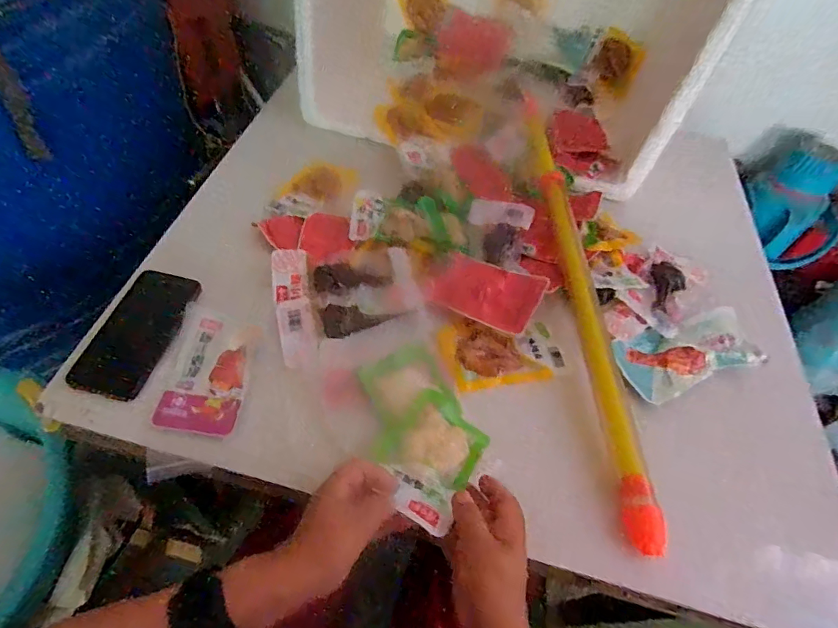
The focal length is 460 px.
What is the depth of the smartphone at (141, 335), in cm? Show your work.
Edge pixels: (175, 275), (96, 394)
Real span across the view ≈ 15.9 cm
Apparent span = √((175 − 96)² + (394 − 275)²) = 143 px
Depth = focal length × real span ÷ apparent span = 460 × 15.9 ÷ 143 = 51.1 cm
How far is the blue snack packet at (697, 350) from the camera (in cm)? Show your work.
Edge pixels: (622, 377), (740, 329)
Real span across the view ≈ 14.6 cm
Apparent span = √((740 − 622)² + (377 − 329)²) = 127 px
Depth = focal length × real span ÷ apparent span = 460 × 14.6 ÷ 127 = 52.9 cm
